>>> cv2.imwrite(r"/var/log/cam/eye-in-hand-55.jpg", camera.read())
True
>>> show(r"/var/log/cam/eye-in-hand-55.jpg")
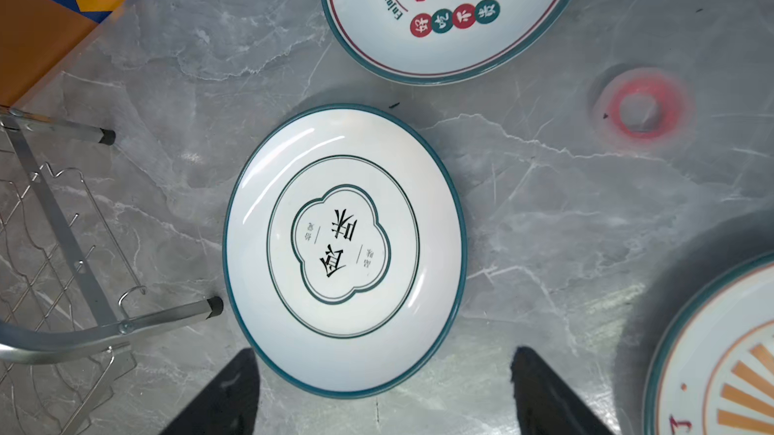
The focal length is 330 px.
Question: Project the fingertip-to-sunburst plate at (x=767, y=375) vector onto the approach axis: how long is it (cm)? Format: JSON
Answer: {"estimate_cm": 4.9}

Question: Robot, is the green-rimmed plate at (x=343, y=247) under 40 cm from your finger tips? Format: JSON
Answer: {"estimate": true}

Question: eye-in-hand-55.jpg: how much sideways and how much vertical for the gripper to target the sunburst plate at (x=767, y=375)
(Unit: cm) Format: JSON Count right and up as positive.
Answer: {"right_cm": 20.5, "up_cm": -8.1}

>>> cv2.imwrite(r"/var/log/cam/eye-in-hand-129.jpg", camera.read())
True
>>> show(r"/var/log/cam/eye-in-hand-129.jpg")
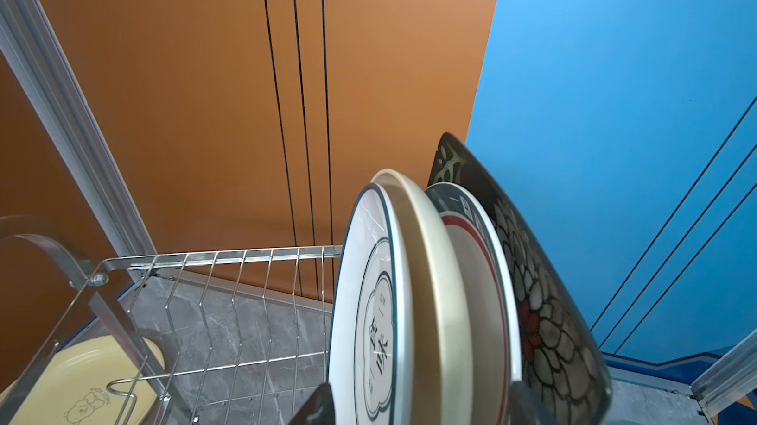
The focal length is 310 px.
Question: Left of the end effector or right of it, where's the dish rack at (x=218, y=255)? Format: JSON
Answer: {"estimate": "left"}

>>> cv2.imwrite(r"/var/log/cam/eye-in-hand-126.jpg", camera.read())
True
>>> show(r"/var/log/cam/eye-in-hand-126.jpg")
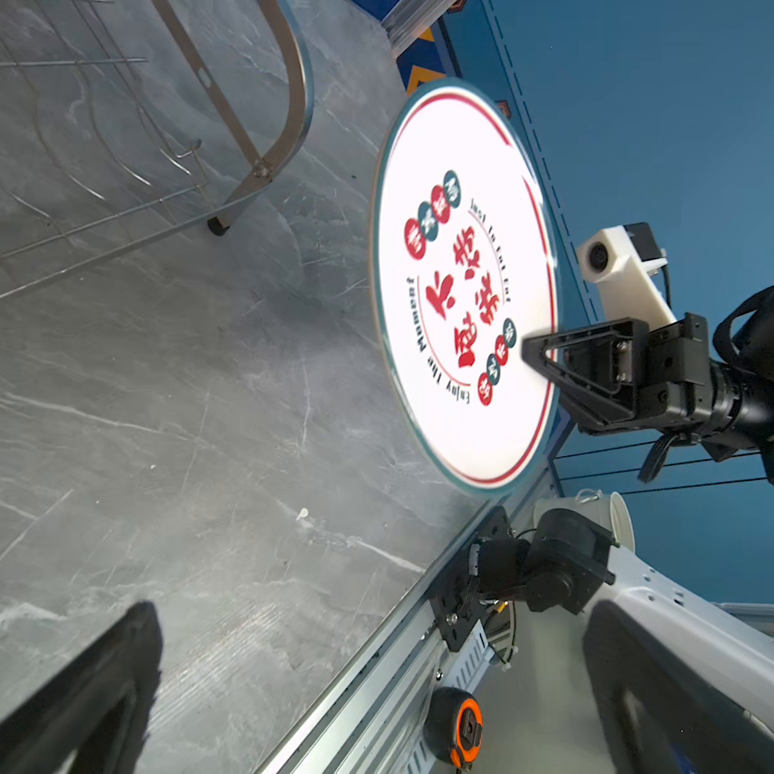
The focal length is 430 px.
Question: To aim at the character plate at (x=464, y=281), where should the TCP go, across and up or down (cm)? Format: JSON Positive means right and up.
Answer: {"right_cm": 5.0, "up_cm": 2.7}

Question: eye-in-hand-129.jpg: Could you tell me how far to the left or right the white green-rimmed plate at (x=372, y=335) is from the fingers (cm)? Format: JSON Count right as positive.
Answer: {"right_cm": -2.9}

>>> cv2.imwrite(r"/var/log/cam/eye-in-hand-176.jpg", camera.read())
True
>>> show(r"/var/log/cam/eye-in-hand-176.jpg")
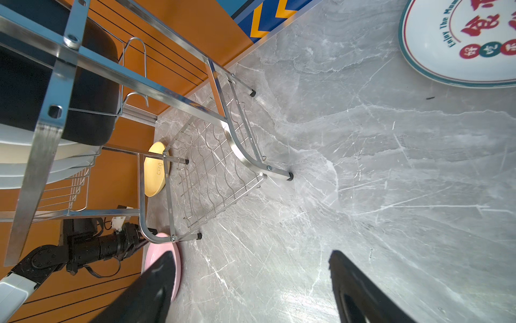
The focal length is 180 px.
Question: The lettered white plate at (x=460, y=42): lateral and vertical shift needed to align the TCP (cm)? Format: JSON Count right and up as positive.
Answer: {"right_cm": 27.8, "up_cm": 10.6}

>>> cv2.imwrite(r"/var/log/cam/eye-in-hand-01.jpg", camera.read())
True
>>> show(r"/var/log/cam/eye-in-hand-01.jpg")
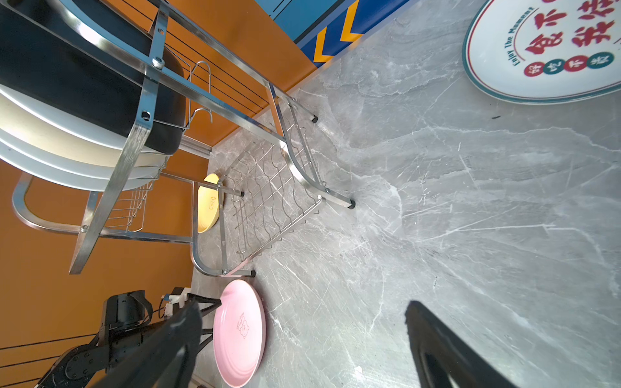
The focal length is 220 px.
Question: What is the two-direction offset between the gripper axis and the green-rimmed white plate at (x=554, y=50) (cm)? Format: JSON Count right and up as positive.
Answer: {"right_cm": 30.7, "up_cm": 10.7}

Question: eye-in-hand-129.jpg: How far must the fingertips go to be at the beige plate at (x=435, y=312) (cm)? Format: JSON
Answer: {"estimate_cm": 3.5}

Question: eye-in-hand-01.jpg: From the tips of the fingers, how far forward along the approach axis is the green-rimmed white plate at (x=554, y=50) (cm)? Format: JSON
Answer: {"estimate_cm": 24.0}

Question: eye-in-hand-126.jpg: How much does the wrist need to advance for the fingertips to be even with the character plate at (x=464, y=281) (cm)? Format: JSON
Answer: {"estimate_cm": 17.0}

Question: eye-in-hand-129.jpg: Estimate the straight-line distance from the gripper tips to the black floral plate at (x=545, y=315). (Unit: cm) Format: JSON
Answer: {"estimate_cm": 7.5}

